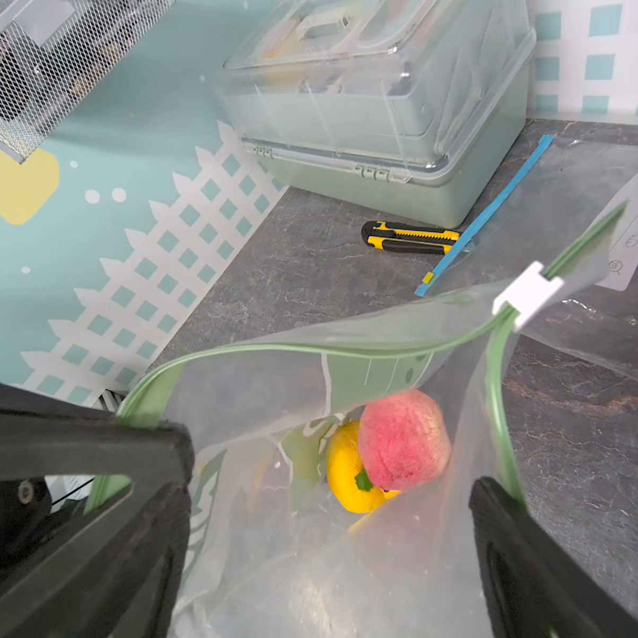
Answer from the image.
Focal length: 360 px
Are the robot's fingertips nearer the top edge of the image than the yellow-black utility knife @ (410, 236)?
No.
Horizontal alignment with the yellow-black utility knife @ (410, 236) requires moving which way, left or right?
right
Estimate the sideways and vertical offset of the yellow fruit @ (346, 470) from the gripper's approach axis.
1.4 cm right; 16.3 cm down.
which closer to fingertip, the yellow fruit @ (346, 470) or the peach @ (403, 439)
peach
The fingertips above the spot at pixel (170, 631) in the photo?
Yes.
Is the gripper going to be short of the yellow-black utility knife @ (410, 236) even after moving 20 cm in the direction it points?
Yes.
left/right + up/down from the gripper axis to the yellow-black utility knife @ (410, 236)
10.9 cm right; 4.8 cm down.
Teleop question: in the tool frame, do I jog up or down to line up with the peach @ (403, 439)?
Down.
